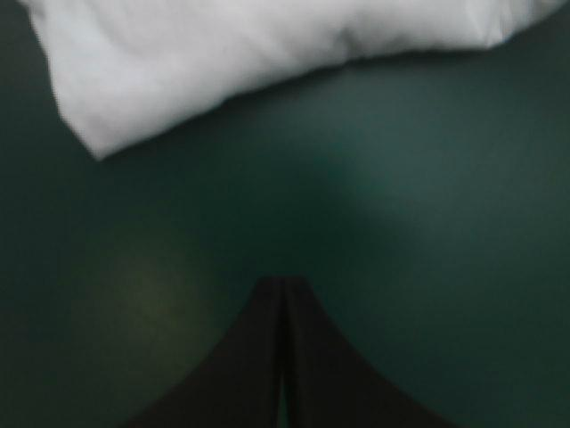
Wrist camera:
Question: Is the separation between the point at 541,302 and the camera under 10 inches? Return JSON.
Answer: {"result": true}

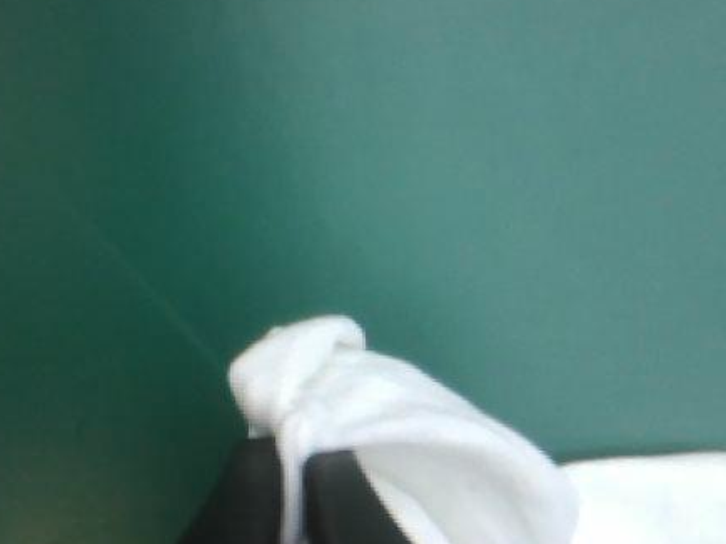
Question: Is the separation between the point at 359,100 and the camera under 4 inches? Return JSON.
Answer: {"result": false}

